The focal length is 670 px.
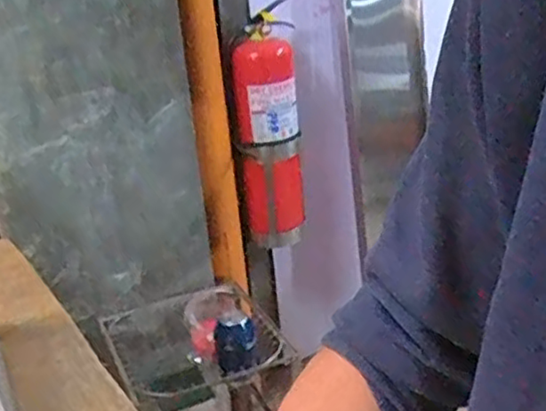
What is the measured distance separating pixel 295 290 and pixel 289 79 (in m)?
0.62

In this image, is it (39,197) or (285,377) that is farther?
(285,377)

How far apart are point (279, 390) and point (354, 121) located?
0.74 m

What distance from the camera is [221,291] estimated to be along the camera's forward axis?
4.856 ft

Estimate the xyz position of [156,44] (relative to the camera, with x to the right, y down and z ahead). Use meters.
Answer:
(-0.235, -0.328, 1.360)

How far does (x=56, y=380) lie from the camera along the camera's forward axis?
898 mm

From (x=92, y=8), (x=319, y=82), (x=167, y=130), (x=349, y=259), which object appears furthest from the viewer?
(x=349, y=259)

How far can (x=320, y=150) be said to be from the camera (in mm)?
1780

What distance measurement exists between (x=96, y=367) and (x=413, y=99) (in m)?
1.37

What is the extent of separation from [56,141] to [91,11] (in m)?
0.26

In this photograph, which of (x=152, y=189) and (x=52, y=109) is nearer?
(x=52, y=109)

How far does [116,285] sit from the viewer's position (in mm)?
1443

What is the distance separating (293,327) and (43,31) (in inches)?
42.13

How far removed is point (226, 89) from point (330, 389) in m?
1.24

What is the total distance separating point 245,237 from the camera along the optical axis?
169.2cm

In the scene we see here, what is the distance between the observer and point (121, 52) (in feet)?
4.31

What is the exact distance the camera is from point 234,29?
1.56 metres

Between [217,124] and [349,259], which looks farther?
[349,259]

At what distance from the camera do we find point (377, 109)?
74.97 inches

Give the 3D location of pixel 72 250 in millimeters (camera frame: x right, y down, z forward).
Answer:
(-408, 91, 1375)

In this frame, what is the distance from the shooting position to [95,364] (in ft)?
3.04

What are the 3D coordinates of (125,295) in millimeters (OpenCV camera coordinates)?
(-317, 194, 1453)

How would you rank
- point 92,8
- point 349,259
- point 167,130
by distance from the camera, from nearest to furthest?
point 92,8
point 167,130
point 349,259
